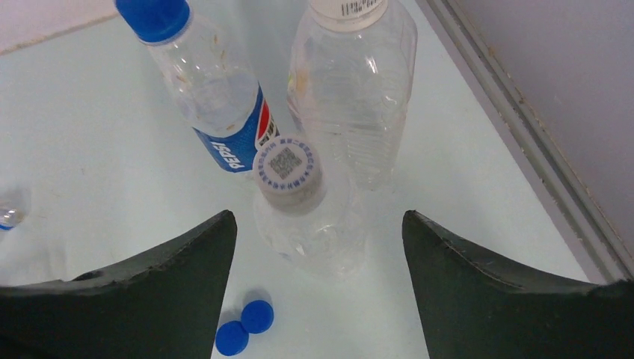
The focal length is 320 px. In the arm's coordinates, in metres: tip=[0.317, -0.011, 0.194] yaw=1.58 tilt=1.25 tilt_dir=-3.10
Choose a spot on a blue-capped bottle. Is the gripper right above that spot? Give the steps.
Blue-capped bottle: at (201, 57)
Spot straight below the gripper: (342, 264)
Offset right in the picture ≈ -0.063 m
Offset up in the picture ≈ 0.090 m
Picture right, in the arm's axes = (cos(yaw), sin(yaw)) = (cos(1.58), sin(1.58)) = (-0.009, 1.000)
Picture up, in the arm's axes = (-sin(yaw), cos(yaw)) = (-1.000, -0.009)
Move = offset right * picture right + offset up * picture up = -0.063 * (-0.009, 1.000) + 0.090 * (-1.000, -0.009) = (-0.089, -0.064) m
Goal = tip + move = (0.317, -0.011) + (-0.089, -0.064) = (0.228, -0.075) m
Distance to move = sqrt((-0.089)^2 + (-0.064)^2) = 0.110 m
Lined up (within 0.02 m)? 0.110 >= 0.02, so no
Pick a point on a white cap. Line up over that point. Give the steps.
White cap: at (344, 15)
Spot straight below the gripper: (342, 264)
Offset right in the picture ≈ 0.017 m
Offset up in the picture ≈ 0.086 m
Picture right, in the arm's axes = (cos(yaw), sin(yaw)) = (cos(1.58), sin(1.58)) = (-0.009, 1.000)
Picture up, in the arm's axes = (-sin(yaw), cos(yaw)) = (-1.000, -0.009)
Move = offset right * picture right + offset up * picture up = 0.017 * (-0.009, 1.000) + 0.086 * (-1.000, -0.009) = (-0.086, 0.016) m
Goal = tip + move = (0.317, -0.011) + (-0.086, 0.016) = (0.231, 0.005) m
Distance to move = sqrt((-0.086)^2 + 0.016^2) = 0.087 m
Lined up before moving (within 0.02 m)? 0.087 >= 0.02, so no
